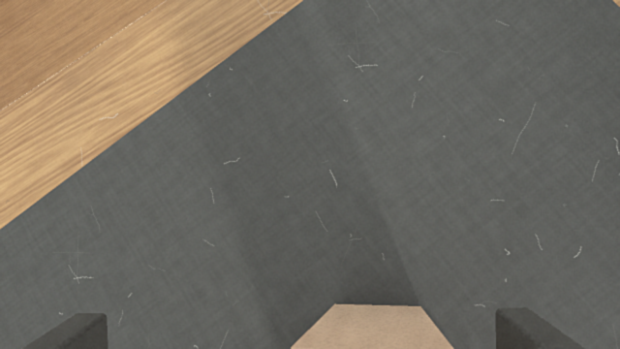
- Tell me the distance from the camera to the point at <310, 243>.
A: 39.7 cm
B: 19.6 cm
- B
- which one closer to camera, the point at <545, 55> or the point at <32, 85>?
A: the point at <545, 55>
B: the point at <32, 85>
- A
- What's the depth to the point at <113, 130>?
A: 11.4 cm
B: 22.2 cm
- B
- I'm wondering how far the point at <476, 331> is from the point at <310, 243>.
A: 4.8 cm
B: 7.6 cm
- B
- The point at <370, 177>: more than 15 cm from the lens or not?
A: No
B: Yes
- B
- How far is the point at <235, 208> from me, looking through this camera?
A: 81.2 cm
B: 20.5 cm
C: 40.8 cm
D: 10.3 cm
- B
